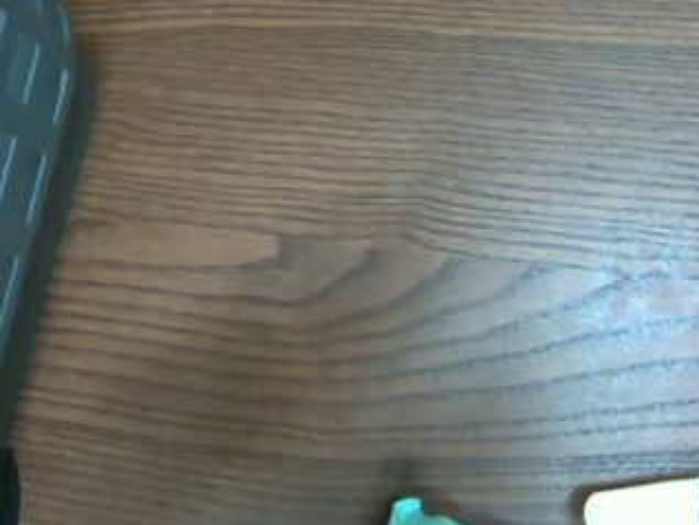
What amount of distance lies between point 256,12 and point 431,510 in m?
0.209

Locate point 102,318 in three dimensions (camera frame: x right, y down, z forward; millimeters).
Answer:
(-99, 22, 289)

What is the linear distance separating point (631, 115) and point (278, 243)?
145mm

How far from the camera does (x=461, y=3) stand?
28.5 cm

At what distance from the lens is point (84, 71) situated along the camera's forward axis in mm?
304

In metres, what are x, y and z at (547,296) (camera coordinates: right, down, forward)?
(0.074, 0.012, 0.267)

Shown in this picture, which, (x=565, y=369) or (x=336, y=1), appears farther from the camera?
(x=336, y=1)

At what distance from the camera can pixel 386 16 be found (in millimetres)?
289

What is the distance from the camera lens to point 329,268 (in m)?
0.279

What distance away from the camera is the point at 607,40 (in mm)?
275

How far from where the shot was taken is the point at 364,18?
11.41 inches

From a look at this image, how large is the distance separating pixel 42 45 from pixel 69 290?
3.94 inches

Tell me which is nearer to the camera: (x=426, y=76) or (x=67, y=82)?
(x=67, y=82)

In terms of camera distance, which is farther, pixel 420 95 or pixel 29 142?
pixel 420 95

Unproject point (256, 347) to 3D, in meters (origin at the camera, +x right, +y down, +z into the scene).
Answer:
(-0.036, 0.032, 0.280)

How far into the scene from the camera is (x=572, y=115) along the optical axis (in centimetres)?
27.4

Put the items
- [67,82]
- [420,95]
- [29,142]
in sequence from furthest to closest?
[420,95], [67,82], [29,142]

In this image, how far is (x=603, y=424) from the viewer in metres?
0.259

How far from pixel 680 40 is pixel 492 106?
7.7 centimetres

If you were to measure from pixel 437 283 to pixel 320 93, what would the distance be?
90 millimetres

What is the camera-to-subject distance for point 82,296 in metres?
0.291

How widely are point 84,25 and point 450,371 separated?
21.3 cm

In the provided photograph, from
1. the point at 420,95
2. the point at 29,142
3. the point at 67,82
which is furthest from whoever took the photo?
the point at 420,95
